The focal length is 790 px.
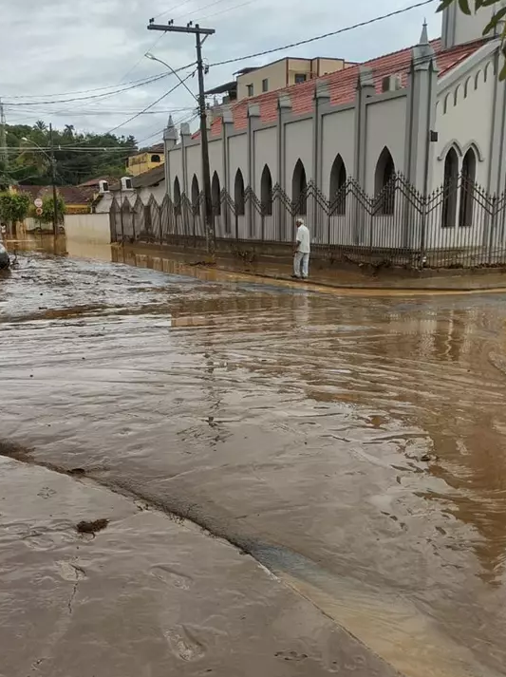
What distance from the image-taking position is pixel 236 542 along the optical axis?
16.9 feet

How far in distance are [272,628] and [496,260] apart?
2360cm

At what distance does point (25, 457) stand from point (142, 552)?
2.47 metres

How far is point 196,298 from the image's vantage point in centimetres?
2028

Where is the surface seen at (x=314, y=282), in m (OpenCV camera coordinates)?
(1.91, -1.72, 24.61)

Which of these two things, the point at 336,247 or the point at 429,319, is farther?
the point at 336,247

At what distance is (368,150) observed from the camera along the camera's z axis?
2665 cm

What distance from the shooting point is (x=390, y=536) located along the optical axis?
17.3 ft

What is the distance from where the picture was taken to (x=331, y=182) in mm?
29084

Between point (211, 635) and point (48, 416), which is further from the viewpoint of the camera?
point (48, 416)

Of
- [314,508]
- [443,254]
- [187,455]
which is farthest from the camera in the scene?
[443,254]

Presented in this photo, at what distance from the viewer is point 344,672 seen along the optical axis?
3.54 meters

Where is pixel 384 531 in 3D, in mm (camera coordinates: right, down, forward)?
(912, 1330, 5361)

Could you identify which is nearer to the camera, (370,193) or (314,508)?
(314,508)

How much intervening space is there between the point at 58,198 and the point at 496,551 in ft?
232

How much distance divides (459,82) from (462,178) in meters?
2.86

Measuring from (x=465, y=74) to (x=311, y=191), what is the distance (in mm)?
6967

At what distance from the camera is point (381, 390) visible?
31.3 ft

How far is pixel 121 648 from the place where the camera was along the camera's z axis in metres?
3.76

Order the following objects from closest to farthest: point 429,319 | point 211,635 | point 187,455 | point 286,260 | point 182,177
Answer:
point 211,635, point 187,455, point 429,319, point 286,260, point 182,177

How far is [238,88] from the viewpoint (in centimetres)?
6673

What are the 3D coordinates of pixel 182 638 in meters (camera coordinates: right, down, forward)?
(-0.35, 1.51, 3.85)

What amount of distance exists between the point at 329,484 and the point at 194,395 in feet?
11.0
